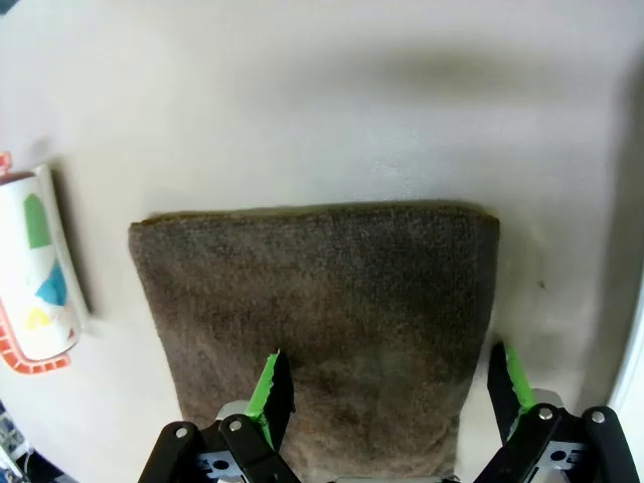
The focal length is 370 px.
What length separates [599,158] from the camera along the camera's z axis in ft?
0.322

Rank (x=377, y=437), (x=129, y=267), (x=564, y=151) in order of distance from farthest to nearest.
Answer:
(x=129, y=267), (x=377, y=437), (x=564, y=151)

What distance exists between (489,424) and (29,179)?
0.267 meters

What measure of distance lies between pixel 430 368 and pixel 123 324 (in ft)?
0.576

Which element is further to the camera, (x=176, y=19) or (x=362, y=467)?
(x=362, y=467)

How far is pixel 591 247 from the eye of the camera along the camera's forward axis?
0.108 meters

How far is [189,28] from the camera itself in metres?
0.128

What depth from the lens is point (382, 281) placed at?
13.1 cm

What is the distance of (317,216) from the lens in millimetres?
132

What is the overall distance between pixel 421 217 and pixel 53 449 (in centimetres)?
58.3

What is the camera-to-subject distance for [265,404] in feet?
0.325

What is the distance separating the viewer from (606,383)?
0.120 m

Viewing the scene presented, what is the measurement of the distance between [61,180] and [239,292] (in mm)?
138

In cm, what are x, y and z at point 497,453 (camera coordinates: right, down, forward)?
(4.1, 4.6, 6.8)

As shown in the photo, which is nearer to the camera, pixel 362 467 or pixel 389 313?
pixel 389 313

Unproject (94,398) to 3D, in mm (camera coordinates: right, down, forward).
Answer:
(-188, 123, 253)

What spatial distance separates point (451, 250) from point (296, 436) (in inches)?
4.42

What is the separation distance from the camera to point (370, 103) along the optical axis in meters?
0.119

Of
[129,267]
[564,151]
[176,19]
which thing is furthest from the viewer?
[129,267]

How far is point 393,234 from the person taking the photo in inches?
4.88

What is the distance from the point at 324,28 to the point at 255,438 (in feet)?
0.429

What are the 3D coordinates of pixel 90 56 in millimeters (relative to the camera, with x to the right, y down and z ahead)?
(-119, -103, 148)

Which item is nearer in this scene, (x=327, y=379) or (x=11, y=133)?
(x=327, y=379)
